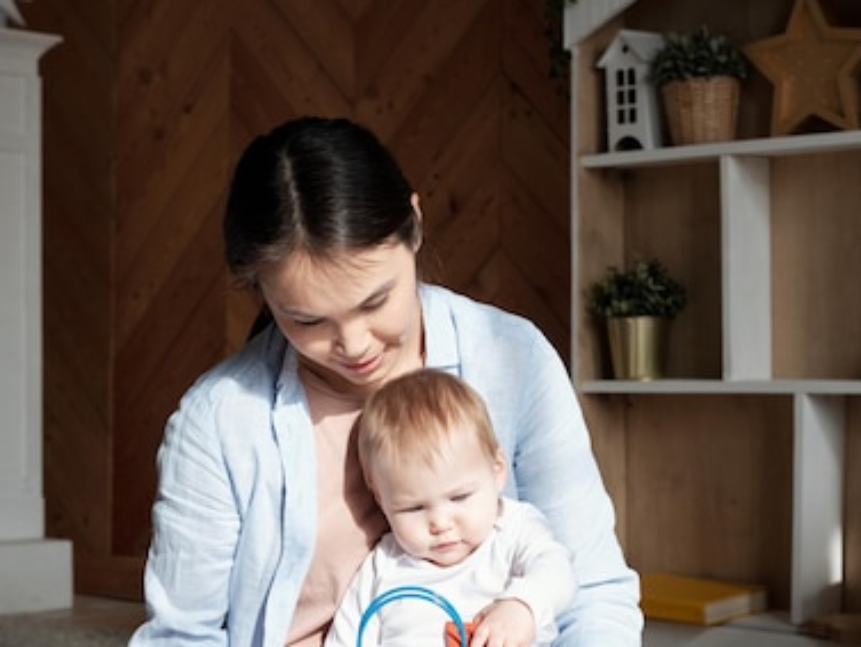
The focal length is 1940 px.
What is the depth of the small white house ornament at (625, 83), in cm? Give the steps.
Opposite edges: (629, 30), (629, 149)
True span ~ 24.5 cm
Span in pixels = 149 - 30 = 119 px
Distance from the camera = focal length * true span / span in pixels = 1940 * 24.5 / 119 = 399.4 cm
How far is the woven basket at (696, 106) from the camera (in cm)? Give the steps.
Opposite edges: (662, 100), (740, 100)
True span ~ 15.5 cm
Span in pixels = 740 - 662 = 78 px
Distance from the camera = focal length * true span / span in pixels = 1940 * 15.5 / 78 = 385.5 cm
